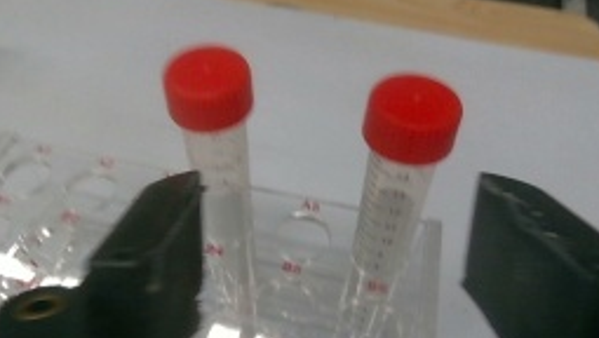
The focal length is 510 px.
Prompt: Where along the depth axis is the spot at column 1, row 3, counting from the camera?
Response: About 0.368 m from the camera.

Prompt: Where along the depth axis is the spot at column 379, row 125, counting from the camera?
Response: About 0.112 m from the camera.

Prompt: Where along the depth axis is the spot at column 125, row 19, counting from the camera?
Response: About 0.360 m from the camera.

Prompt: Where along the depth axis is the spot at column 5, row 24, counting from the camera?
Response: About 0.350 m from the camera.

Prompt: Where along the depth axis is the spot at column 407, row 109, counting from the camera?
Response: About 0.111 m from the camera.

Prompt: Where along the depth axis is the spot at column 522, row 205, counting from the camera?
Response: About 0.085 m from the camera.

